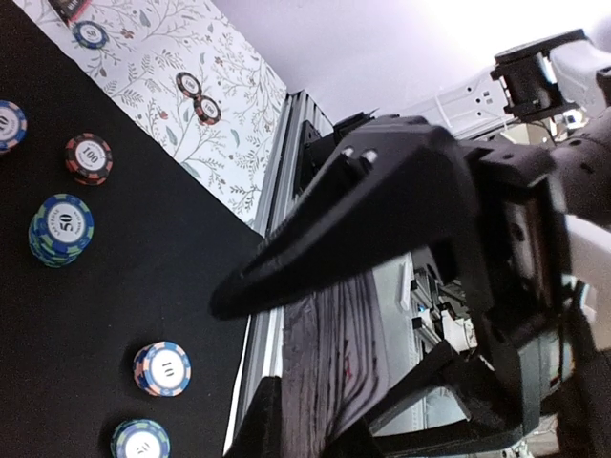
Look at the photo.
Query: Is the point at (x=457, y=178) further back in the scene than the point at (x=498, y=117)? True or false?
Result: False
